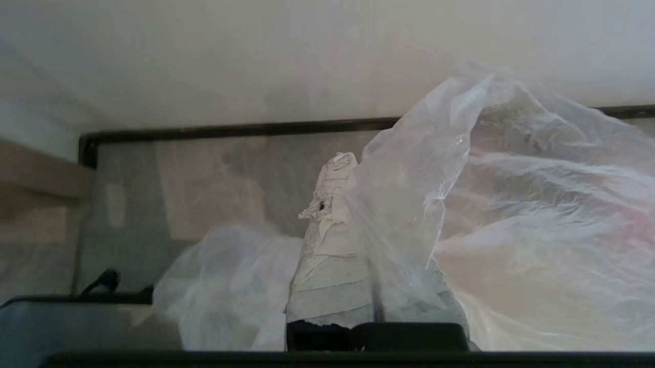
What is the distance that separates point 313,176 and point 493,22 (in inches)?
17.11

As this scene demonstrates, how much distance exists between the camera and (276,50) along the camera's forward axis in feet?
1.549

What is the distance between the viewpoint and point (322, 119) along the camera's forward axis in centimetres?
71.1

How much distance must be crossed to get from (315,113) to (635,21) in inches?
19.90

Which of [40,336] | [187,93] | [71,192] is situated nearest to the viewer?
[40,336]

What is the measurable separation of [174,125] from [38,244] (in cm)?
38.9

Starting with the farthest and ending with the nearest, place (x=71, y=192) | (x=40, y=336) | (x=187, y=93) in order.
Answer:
(x=71, y=192)
(x=187, y=93)
(x=40, y=336)

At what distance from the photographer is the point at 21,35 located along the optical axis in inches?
16.55

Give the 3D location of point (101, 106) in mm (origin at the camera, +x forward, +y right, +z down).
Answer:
(612, -423, -148)

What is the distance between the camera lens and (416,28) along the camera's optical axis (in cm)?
43.7

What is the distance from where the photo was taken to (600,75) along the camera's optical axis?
57.4cm

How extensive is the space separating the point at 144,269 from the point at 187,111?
343 millimetres

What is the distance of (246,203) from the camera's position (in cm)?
71.7

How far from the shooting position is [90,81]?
529 mm

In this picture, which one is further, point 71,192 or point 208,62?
point 71,192

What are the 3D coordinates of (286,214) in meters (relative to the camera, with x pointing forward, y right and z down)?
(0.709, -0.090, 0.062)

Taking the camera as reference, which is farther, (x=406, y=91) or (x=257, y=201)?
(x=257, y=201)

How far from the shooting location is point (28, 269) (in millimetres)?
697

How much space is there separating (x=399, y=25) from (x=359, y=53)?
0.250 feet

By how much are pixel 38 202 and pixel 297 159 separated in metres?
0.582

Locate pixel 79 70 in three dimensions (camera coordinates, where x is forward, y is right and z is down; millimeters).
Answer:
(500, -378, -176)

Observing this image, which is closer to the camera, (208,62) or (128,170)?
(208,62)

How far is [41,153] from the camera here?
0.612m
